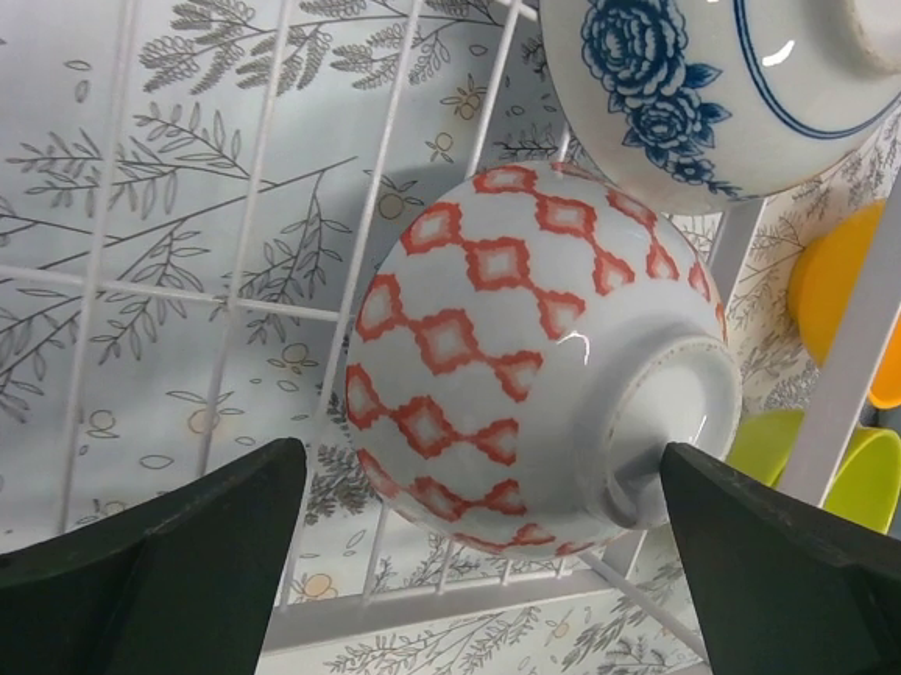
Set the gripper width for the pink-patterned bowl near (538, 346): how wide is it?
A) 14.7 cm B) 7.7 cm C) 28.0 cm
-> B) 7.7 cm
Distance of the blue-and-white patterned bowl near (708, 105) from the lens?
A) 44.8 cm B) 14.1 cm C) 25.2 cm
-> B) 14.1 cm
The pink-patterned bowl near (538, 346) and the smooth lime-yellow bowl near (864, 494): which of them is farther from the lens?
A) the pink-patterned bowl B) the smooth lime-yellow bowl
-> B) the smooth lime-yellow bowl
